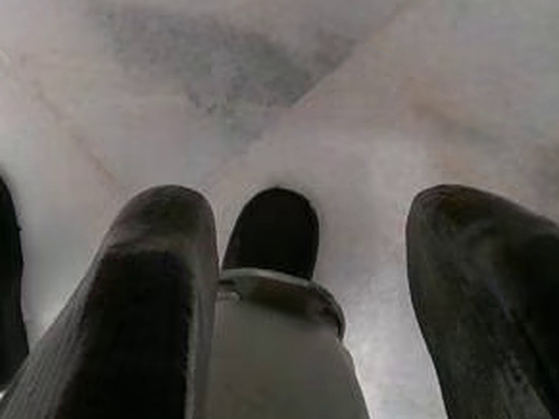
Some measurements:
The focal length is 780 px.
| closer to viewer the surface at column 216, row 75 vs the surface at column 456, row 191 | the surface at column 456, row 191 |
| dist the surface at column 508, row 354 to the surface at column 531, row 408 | 0.006 metres |
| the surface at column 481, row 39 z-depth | 0.634 metres |
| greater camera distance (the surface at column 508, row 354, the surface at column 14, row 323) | the surface at column 14, row 323 |
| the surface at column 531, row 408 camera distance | 0.067 metres |
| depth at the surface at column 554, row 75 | 0.635 metres |
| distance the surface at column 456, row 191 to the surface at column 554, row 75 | 0.581 metres |
